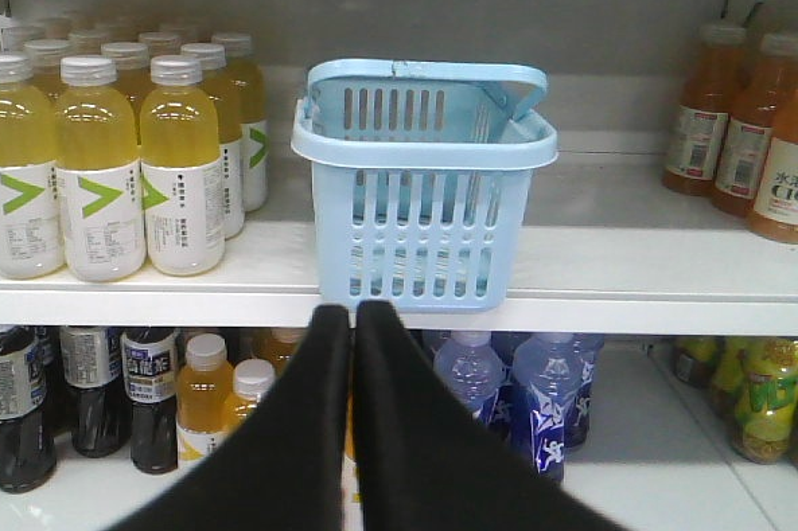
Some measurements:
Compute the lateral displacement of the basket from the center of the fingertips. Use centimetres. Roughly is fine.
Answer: 5 cm to the right
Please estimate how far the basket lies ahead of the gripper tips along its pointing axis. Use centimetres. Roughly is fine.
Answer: ~35 cm
